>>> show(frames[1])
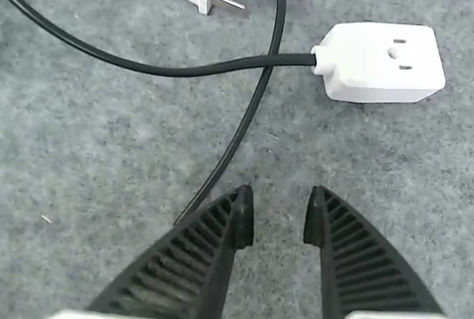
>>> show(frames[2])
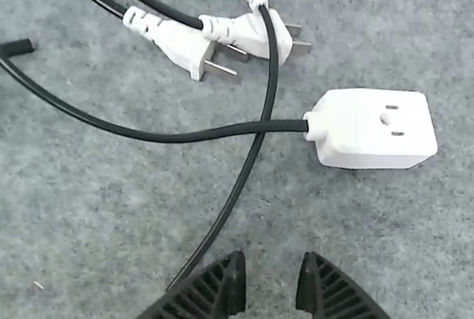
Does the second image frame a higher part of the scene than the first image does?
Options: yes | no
yes
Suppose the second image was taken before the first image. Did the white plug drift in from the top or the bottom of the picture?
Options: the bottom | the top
the bottom
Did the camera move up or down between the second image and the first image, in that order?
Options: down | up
down
